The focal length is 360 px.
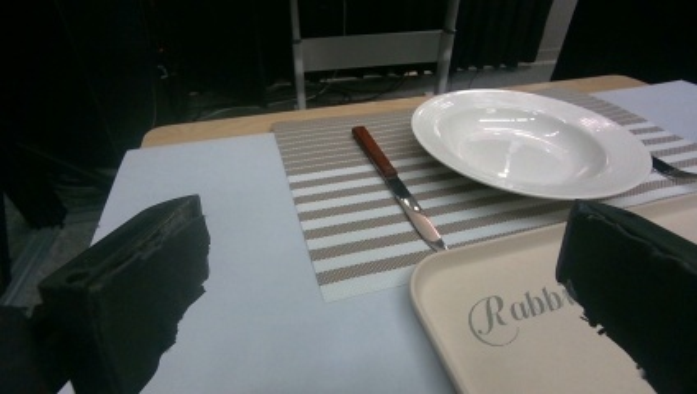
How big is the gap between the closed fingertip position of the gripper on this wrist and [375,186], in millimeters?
219

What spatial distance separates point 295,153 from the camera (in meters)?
0.379

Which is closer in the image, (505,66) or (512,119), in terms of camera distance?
(512,119)

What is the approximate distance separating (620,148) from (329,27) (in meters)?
1.737

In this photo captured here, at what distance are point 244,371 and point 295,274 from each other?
0.071m

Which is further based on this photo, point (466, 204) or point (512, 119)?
point (512, 119)

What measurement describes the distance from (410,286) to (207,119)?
5.993 feet

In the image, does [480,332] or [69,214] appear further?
[69,214]

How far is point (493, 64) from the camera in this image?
8.039ft

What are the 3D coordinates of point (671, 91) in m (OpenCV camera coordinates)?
(0.478, -0.158, 0.525)

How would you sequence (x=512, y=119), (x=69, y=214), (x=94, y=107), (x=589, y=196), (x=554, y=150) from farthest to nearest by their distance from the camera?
(x=69, y=214), (x=94, y=107), (x=512, y=119), (x=554, y=150), (x=589, y=196)

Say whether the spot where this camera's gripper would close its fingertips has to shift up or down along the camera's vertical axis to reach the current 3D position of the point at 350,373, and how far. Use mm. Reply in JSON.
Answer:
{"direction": "down", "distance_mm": 89}

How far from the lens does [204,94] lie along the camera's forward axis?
1895 mm

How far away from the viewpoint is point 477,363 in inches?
7.75

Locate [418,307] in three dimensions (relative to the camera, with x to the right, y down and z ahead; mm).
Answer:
(41, 66, 213)

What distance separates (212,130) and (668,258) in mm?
466

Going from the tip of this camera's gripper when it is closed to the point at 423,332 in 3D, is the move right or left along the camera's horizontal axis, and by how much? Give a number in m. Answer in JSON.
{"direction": "right", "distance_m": 0.035}

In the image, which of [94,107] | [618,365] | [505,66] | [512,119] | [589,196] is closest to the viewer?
[618,365]

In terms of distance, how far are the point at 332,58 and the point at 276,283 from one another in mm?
1621

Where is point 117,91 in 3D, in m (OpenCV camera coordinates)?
(-0.776, -0.358, 1.189)

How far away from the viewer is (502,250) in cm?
25.9

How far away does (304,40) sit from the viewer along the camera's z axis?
5.298 feet

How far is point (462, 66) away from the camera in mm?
2401

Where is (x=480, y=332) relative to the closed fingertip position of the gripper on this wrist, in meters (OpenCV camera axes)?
(0.069, 0.073, 0.098)

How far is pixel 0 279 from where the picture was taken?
3.174ft

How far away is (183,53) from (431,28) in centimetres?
134.1

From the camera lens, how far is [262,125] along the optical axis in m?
0.462
